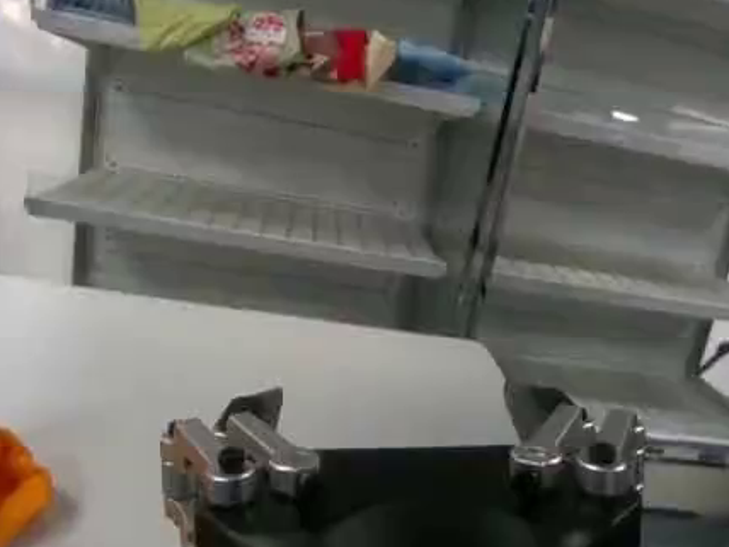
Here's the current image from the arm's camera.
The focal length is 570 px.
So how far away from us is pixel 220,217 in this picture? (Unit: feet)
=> 4.3 ft
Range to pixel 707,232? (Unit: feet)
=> 5.4 ft
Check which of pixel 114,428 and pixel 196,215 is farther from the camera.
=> Pixel 196,215
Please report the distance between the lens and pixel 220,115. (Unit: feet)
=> 4.9 ft
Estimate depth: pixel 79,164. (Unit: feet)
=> 4.8 ft
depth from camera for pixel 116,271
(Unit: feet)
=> 5.2 ft
